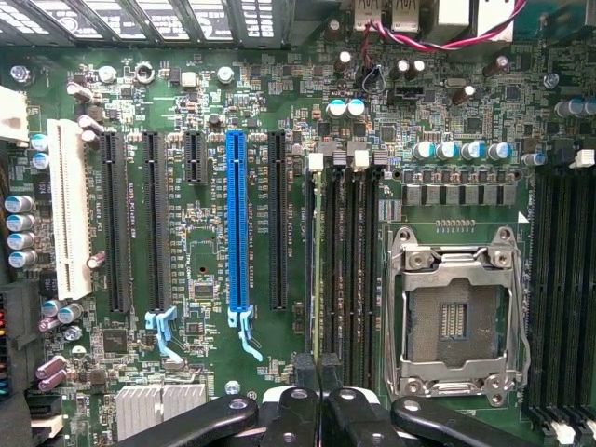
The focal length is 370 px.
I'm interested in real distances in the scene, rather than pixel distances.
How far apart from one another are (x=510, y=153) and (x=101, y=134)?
0.209 m

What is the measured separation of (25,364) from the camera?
0.178 m

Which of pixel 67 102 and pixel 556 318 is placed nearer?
pixel 67 102

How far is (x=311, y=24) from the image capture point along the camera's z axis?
18.4 centimetres

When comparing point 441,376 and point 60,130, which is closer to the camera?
point 60,130

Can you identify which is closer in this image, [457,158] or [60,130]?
[60,130]

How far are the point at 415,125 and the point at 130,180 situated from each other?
0.496ft

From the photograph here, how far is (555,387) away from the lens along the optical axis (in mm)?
206

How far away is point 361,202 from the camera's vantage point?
193mm

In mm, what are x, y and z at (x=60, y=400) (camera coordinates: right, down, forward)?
(-128, 93, 195)

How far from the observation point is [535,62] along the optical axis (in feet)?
0.635

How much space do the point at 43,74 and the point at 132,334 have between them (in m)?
0.140

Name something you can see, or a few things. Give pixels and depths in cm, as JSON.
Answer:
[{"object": "processor socket", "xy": [455, 312], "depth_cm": 20.1}, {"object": "ram", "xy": [314, 251], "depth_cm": 19.2}]

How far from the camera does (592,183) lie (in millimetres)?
197

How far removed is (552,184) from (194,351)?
8.43 inches

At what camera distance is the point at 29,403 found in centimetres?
19.2

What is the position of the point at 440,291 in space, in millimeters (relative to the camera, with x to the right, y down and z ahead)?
(78, 35, 199)

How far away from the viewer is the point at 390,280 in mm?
197
